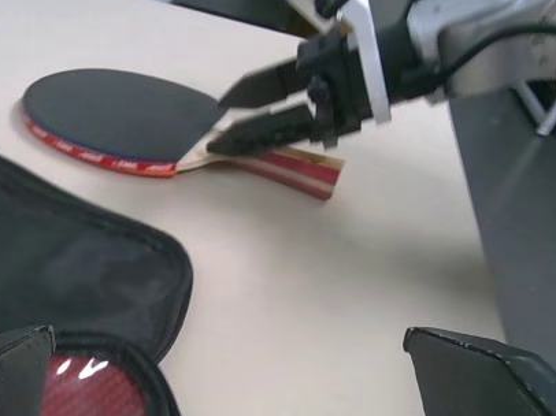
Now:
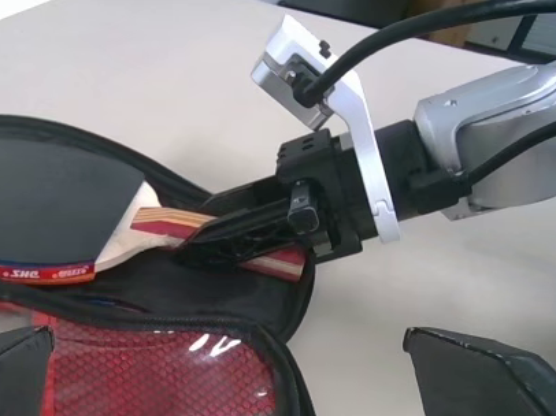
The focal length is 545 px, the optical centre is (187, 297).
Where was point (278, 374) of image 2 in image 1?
[149, 397]
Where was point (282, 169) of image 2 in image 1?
moved
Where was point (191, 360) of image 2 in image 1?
[51, 389]
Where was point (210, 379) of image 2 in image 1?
[73, 410]
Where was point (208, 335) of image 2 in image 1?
[72, 360]
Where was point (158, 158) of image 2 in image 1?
[28, 160]
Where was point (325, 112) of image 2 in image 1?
moved
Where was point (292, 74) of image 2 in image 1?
moved
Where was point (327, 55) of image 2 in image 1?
moved
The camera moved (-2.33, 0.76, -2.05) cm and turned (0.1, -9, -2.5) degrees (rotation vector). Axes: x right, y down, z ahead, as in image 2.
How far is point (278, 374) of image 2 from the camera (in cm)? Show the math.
In image 1: (149, 397)
Lens distortion: small
With the camera's turn undone = (149, 397) rotated by (-0.1, 9, 2.5) degrees = (230, 398)
Shift in x = 230 − 278 = -48 px
Pixels from centre = 230 − 187 = 43 px
Depth = (focal length × move right − pixels from centre × move ahead) ÷ shift = (545 × (-2.33) − 43 × (-2.05)) ÷ (-48) = (-1269.85 − (-88.15)) ÷ (-48) = -1181.7 ÷ (-48) = 24.6 cm
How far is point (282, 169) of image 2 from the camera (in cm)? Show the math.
In image 1: it moved, so can't triangulate
Depth ≈ 25.9 cm
